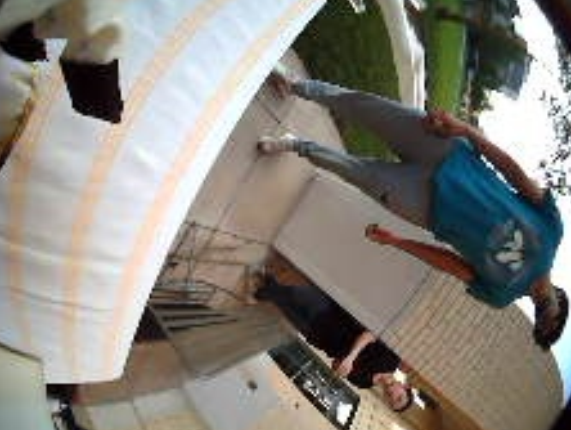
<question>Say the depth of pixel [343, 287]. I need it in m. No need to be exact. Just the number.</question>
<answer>1.4</answer>
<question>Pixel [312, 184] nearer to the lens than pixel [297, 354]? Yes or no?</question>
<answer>yes</answer>
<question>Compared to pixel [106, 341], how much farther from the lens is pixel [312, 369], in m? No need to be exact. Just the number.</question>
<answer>4.0</answer>
